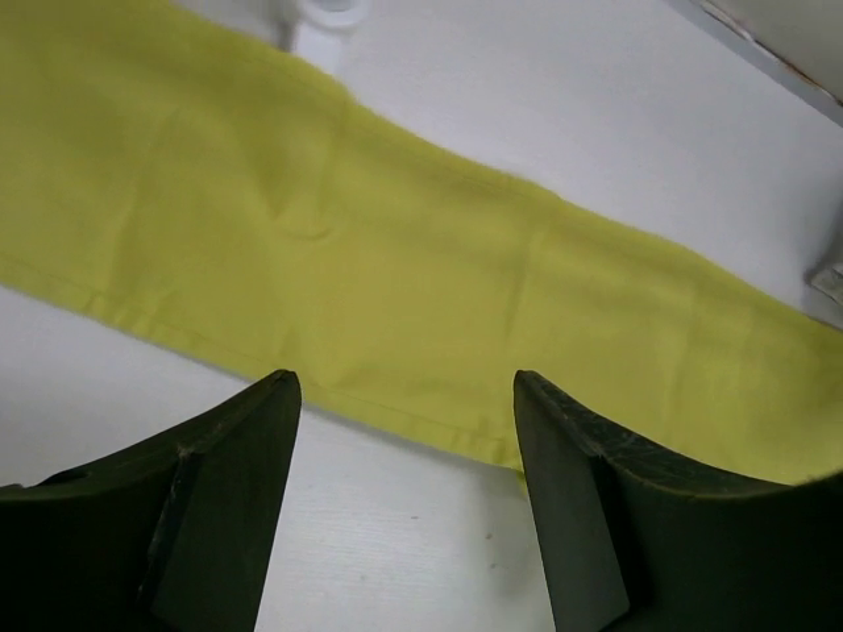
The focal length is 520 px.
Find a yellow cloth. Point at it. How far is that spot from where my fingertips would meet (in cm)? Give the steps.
Where the fingertips would meet: at (404, 379), depth ≈ 14.9 cm
Yellow cloth: at (203, 196), depth ≈ 31.4 cm
Ahead = object depth - fingertip depth = 31.4 - 14.9 = 16.5 cm
Right of the fingertips ≈ -13.0 cm
Down from the fingertips ≈ -9.4 cm
Total distance = sqrt(ahead^2 + right^2 + down^2) = sqrt(16.5^2 + (-13.0)^2 + (-9.4)^2) = 23.0 cm
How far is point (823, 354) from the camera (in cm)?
57.2
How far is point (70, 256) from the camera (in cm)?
29.4
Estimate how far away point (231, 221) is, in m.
0.32
